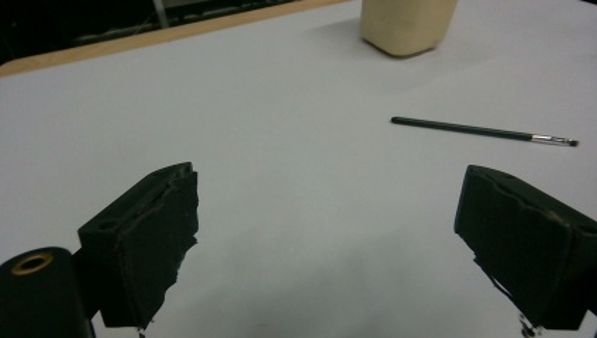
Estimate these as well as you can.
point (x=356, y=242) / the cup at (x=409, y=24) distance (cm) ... 25.1
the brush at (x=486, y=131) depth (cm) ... 25.9
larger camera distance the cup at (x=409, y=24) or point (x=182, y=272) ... cup at (x=409, y=24)
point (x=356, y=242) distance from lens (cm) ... 18.9
